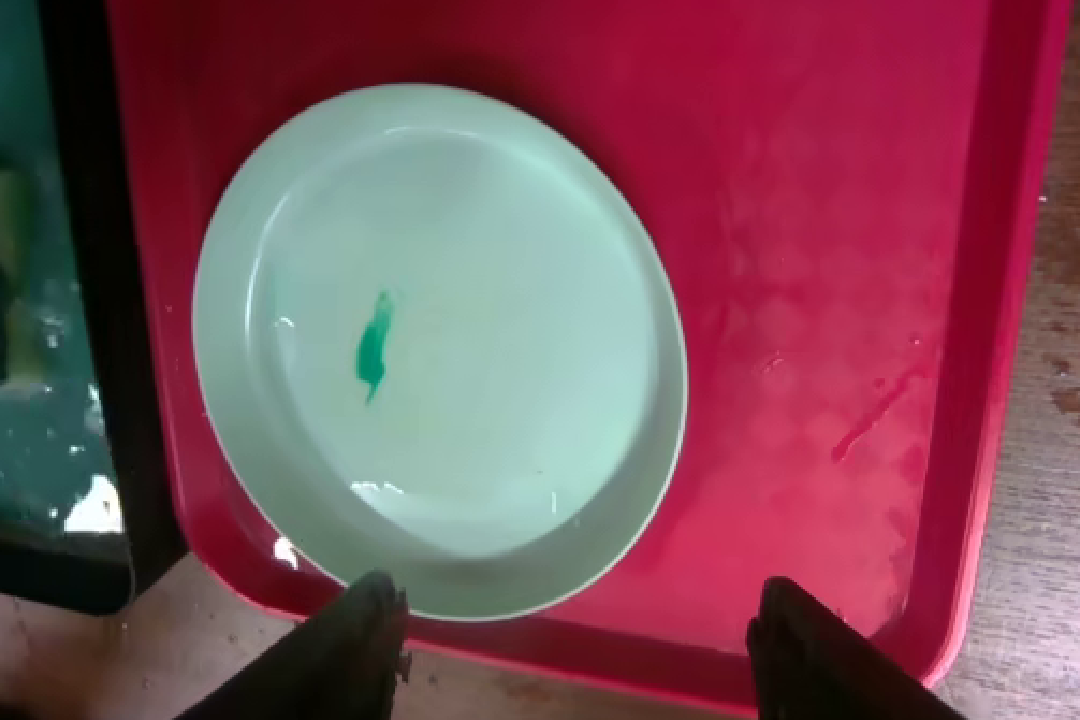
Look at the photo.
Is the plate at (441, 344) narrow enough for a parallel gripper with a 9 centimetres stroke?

No

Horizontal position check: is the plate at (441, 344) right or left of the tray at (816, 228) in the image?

left

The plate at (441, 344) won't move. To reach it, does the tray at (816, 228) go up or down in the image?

down

